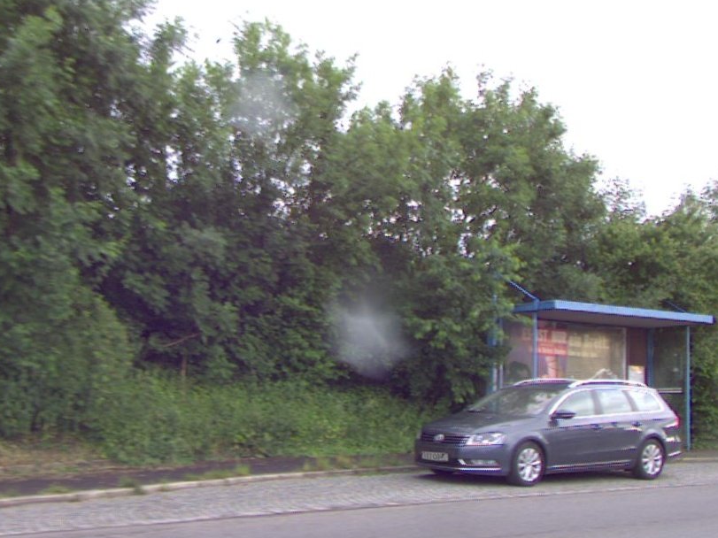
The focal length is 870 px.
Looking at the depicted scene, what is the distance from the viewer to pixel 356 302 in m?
18.7

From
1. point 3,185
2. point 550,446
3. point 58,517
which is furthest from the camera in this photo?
point 550,446

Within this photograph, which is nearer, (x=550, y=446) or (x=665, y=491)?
(x=665, y=491)

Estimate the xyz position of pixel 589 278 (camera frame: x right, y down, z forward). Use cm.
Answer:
(470, 25, 1979)

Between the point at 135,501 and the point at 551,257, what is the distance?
14.0 m

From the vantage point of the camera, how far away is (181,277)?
15.7 m

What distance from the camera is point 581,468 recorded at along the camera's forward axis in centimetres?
1383

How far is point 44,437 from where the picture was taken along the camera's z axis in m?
12.6

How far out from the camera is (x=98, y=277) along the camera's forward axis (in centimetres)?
1597

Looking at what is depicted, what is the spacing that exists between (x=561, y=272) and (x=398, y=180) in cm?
494

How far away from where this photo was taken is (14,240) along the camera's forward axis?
12.2m

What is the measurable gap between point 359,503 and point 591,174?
15298 mm

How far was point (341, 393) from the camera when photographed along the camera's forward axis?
1759 centimetres

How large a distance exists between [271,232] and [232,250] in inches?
30.8

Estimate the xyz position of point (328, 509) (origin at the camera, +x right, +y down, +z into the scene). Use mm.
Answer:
(-303, 2321, 8711)

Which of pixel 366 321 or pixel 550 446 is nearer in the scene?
pixel 550 446

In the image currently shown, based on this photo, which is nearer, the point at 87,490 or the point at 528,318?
the point at 87,490

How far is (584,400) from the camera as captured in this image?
46.1ft

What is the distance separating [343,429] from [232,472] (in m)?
4.90

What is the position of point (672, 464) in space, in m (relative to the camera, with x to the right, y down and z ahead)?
(4.91, 3.05, 14.98)

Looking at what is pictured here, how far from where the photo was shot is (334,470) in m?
12.4

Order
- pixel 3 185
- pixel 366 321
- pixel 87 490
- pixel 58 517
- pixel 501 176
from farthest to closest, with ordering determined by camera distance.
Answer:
pixel 501 176
pixel 366 321
pixel 3 185
pixel 87 490
pixel 58 517

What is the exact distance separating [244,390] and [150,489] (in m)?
6.66
